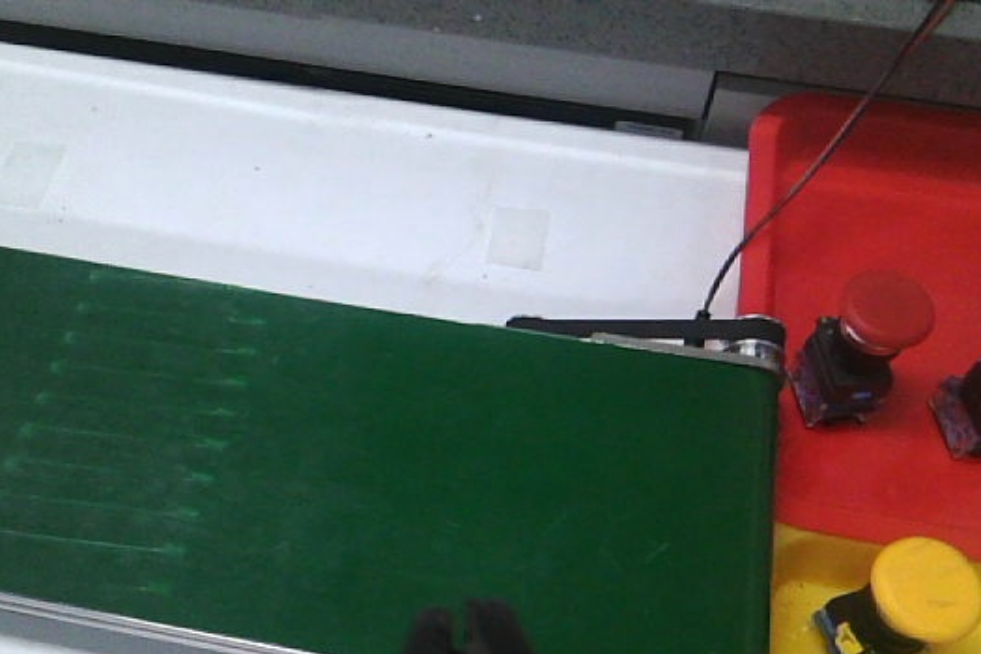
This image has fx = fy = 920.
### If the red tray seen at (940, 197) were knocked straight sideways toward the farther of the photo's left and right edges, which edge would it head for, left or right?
left

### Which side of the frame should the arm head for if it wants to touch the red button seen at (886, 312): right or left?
right

